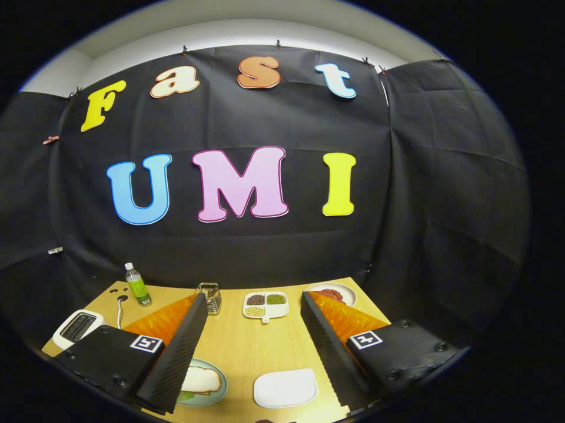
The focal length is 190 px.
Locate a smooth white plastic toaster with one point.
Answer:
(77, 328)

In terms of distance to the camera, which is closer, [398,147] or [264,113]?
[264,113]

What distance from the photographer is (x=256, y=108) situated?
70.8 cm

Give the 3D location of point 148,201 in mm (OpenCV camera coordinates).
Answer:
(-554, -54, 667)

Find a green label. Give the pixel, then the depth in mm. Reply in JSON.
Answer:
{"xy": [138, 285], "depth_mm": 515}

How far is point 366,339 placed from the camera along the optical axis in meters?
0.065

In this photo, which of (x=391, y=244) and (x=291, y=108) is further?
(x=391, y=244)

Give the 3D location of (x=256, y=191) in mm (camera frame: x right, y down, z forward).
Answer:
(-100, -90, 756)

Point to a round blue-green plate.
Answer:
(220, 392)

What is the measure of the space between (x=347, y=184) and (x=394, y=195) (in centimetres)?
28.6

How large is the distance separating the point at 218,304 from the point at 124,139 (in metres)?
0.912

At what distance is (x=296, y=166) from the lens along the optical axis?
779mm

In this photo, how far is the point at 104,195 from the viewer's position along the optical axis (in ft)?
1.990

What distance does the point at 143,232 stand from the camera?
681 millimetres

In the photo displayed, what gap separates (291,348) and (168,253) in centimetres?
65.9

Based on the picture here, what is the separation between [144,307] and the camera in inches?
20.49

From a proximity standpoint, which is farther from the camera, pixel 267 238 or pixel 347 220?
pixel 347 220

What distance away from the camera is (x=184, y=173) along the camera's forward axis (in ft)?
2.249

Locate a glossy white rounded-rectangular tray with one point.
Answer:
[285,388]

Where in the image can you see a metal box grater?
(209,296)

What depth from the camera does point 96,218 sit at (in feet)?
1.995

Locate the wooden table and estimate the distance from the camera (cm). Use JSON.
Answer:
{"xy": [250, 346], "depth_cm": 41.5}

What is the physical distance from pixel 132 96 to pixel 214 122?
1.706ft
